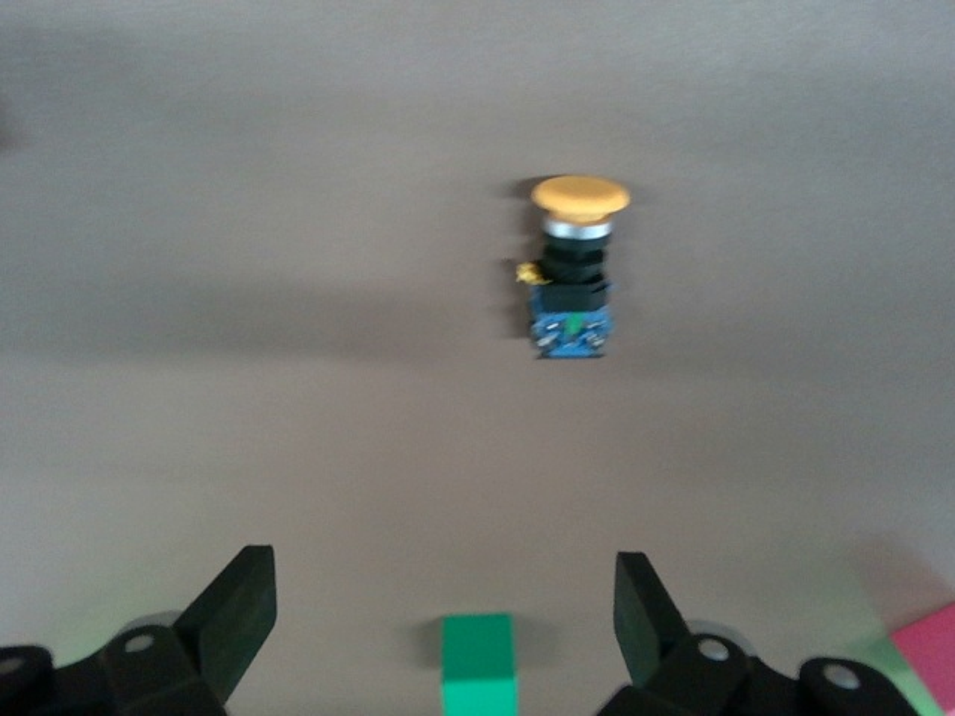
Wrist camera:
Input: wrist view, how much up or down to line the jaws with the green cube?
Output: 16 centimeters down.
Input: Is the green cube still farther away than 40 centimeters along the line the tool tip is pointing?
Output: Nope.
